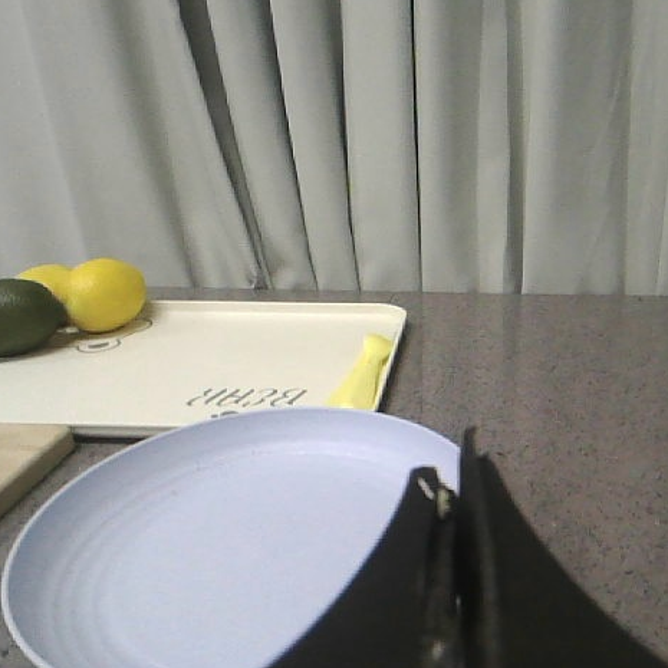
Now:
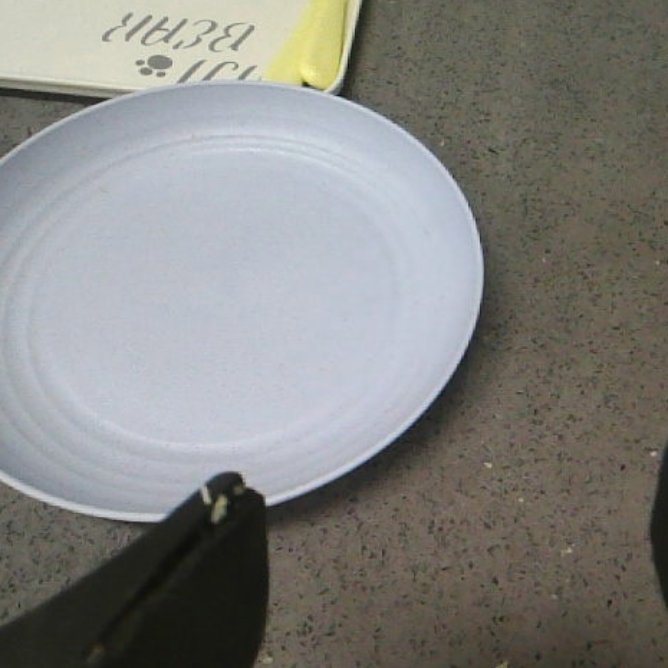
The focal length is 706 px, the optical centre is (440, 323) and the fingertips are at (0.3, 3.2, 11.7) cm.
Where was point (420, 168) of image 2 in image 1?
[440, 455]
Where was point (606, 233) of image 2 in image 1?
[607, 504]
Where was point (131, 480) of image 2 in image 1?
out of view
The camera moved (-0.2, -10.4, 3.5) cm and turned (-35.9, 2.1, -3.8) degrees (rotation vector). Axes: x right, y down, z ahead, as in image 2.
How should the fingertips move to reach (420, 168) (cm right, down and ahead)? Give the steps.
Same point in image 1: (440, 455)
Lens distortion: small
With the camera's turn undone = (440, 455) rotated by (35.9, -2.1, 3.8) degrees = (419, -12)
Parallax in y = -12 - 168 = -180 px
Pixels from centre = -12 - 323 = -335 px
Depth = (focal length * move down - pixels from centre * move ahead) / parallax = (706 * (-10.4) - (-335) * 3.5) / (-180) = (-7342.4 - (-1172.5)) / (-180) = -6169.9 / (-180) = 34.3 cm
Right of the camera = (x - centre x) * depth / focal length = (420 - 440) * 34.3 / 706 = -1.0 cm
Down from the camera = (y - centre y) * depth / focal length = (168 - 323) * 34.3 / 706 = -7.5 cm
From the fingertips = (right, down, depth) - fingertips = (-1.0, -7.5, 34.3) - (0.3, 3.2, 11.7) = (-1.3, -10.7, 22.6) cm
Is that point where the fingertips would close? no
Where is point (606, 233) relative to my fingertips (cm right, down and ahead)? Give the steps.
Same point in image 1: (607, 504)
Lens distortion: small
With the camera's turn undone = (607, 504) rotated by (35.9, -2.1, 3.8) degrees = (587, 56)
Parallax in y = 56 - 233 = -177 px
Pixels from centre = 56 - 323 = -267 px
Depth = (focal length * move down - pixels from centre * move ahead) / parallax = (706 * (-10.4) - (-267) * 3.5) / (-177) = (-7342.4 - (-934.5)) / (-177) = -6407.9 / (-177) = 36.2 cm
Right of the camera = (x - centre x) * depth / focal length = (606 - 440) * 36.2 / 706 = 8.5 cm
Down from the camera = (y - centre y) * depth / focal length = (233 - 323) * 36.2 / 706 = -4.6 cm
From the fingertips = (right, down, depth) - fingertips = (8.5, -4.6, 36.2) - (0.3, 3.2, 11.7) = (8.2, -7.8, 24.5) cm
Is that point where the fingertips would close? no
